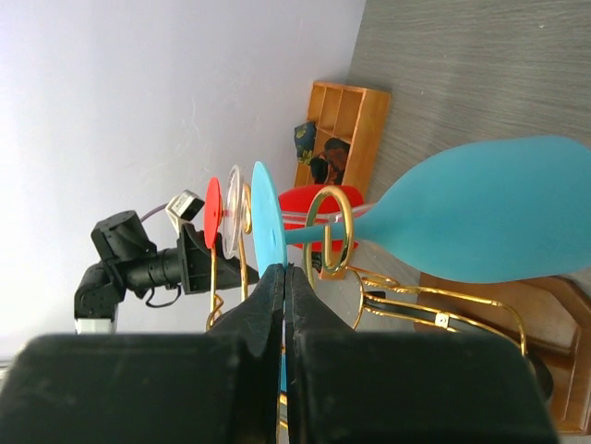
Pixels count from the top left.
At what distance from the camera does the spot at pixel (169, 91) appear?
around 729 mm
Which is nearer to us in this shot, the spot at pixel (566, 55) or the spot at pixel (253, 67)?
the spot at pixel (566, 55)
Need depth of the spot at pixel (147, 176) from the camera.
around 800 mm
